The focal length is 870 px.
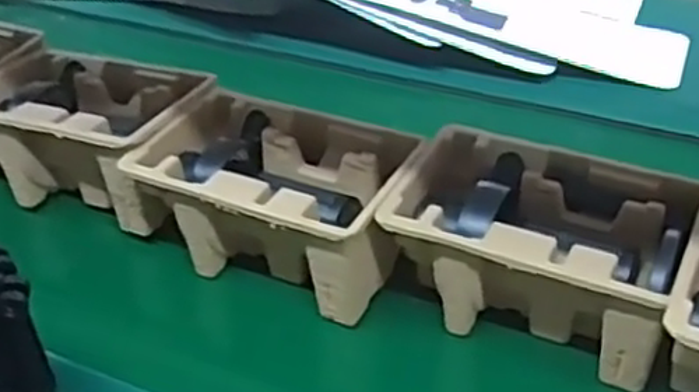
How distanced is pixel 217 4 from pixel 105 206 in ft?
1.38

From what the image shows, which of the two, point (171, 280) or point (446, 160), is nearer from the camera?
point (446, 160)

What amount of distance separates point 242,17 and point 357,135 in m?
0.47

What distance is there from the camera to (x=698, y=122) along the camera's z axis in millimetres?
1254

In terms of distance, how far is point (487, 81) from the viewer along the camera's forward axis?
3.521 feet

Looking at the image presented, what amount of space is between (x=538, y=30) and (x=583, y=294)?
1.625 feet

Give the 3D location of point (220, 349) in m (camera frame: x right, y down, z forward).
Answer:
(-0.121, 0.144, 0.818)

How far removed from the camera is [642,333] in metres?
0.59

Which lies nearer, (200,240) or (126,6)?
(200,240)

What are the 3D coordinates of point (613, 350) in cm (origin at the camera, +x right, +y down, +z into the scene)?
(19.0, 11.1, 62.2)

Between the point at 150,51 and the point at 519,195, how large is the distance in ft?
2.50

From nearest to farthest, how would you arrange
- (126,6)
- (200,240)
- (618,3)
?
1. (200,240)
2. (618,3)
3. (126,6)

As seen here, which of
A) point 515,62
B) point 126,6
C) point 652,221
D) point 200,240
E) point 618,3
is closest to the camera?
point 652,221

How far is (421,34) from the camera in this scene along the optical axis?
1056 mm

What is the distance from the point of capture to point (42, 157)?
0.84 meters

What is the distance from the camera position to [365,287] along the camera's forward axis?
0.71 meters

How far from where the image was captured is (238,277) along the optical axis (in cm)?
78.9

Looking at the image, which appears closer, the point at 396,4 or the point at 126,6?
the point at 396,4

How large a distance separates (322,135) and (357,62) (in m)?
0.40

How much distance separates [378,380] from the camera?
742 millimetres

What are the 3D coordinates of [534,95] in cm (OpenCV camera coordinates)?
(23.7, -12.8, 110.7)

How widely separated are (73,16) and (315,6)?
42.1 cm

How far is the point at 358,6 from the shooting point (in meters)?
1.07
